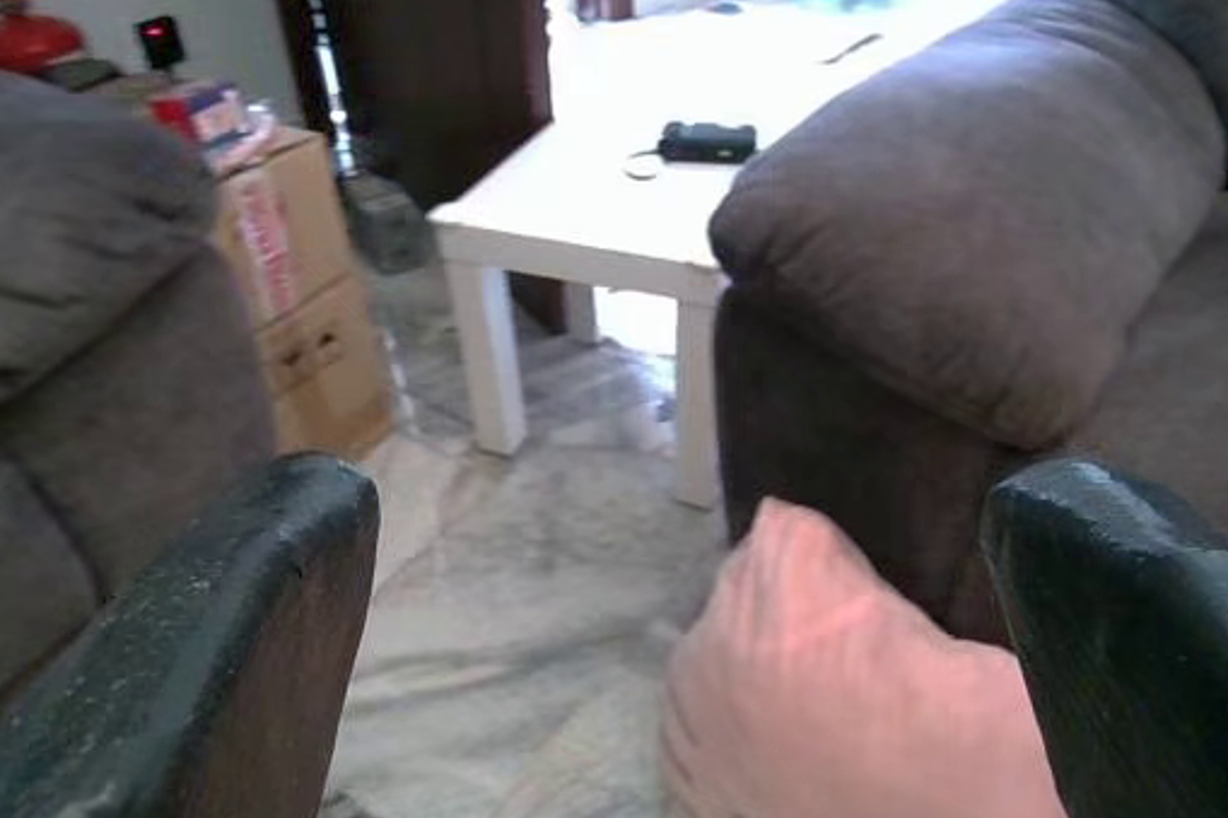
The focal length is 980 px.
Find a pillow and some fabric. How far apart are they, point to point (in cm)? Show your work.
Pillow: pixel (857, 766), depth ≈ 62.3 cm
Fabric: pixel (975, 223), depth ≈ 57.9 cm
Gap in the image plane ≈ 34.2 cm
Depth gap = 62.3 - 57.9 = 4.4 cm
Total distance = √(gap in the image plane² + depth gap²) = √(34.2² + 4.4²) = 34.5 cm
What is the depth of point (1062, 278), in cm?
58.6
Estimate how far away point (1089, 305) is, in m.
0.594
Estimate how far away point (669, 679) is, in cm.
79.2
